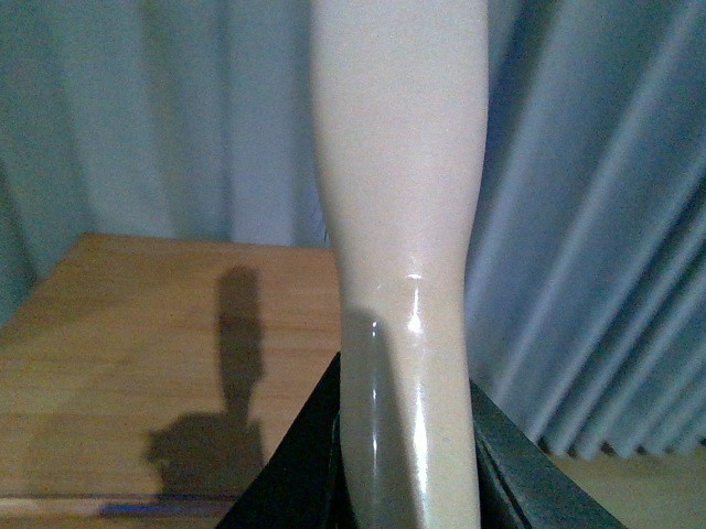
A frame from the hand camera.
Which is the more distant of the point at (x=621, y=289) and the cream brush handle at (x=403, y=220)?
The point at (x=621, y=289).
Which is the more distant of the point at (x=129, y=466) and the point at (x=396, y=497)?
The point at (x=129, y=466).
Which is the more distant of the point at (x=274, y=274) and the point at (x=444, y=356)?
The point at (x=274, y=274).
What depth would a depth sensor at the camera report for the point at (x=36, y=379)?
45.6cm.
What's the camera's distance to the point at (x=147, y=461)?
40.1cm.
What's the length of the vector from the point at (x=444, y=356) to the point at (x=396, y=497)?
2.3cm.
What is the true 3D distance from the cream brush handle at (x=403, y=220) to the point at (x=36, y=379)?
52.3cm.
